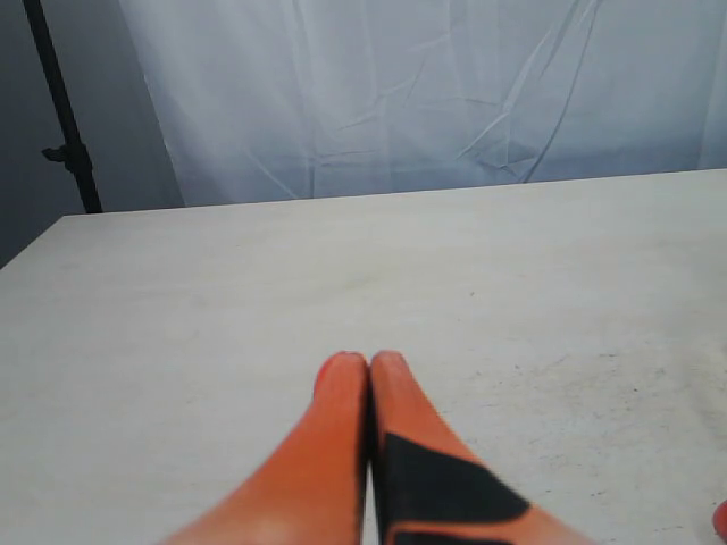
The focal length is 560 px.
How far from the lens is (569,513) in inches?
11.43

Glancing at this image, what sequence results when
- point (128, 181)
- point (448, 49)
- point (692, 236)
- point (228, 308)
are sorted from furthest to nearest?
point (128, 181), point (448, 49), point (692, 236), point (228, 308)

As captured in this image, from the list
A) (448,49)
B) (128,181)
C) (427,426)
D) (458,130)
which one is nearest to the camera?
(427,426)

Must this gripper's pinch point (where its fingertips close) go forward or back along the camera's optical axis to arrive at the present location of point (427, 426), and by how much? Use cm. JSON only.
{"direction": "back", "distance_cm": 3.4}

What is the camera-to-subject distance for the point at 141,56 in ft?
2.129

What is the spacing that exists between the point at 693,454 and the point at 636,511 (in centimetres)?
5.5

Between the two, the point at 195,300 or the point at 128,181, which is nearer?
the point at 195,300

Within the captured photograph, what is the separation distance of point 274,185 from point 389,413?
2.141 ft

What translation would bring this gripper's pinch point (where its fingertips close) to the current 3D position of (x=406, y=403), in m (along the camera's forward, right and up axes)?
(-0.027, 0.006, 0.006)

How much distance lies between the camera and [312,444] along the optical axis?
0.081 metres

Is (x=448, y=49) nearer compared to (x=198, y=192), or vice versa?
(x=448, y=49)

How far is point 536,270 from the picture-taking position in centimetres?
48.8

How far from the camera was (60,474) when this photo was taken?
0.339m

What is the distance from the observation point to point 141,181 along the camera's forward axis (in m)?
0.729

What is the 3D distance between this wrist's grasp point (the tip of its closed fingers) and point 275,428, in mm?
257

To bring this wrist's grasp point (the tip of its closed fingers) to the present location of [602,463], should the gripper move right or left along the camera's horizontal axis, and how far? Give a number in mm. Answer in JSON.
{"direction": "right", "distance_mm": 132}

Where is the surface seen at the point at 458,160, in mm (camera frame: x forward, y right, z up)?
(699, 121, 108)

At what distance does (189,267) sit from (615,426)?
388 millimetres

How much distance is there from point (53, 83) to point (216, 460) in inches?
19.60

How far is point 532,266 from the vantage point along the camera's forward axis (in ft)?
1.627

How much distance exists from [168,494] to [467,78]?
1.732ft

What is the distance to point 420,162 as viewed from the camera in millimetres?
701

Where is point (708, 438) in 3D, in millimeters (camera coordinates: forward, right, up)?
(323, 198, -110)

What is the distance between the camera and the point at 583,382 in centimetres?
37.0

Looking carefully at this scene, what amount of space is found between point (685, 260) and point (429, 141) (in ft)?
1.034

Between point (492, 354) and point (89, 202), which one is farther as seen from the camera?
point (89, 202)

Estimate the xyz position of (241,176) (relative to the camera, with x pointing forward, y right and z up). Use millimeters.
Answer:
(719, -155, 91)
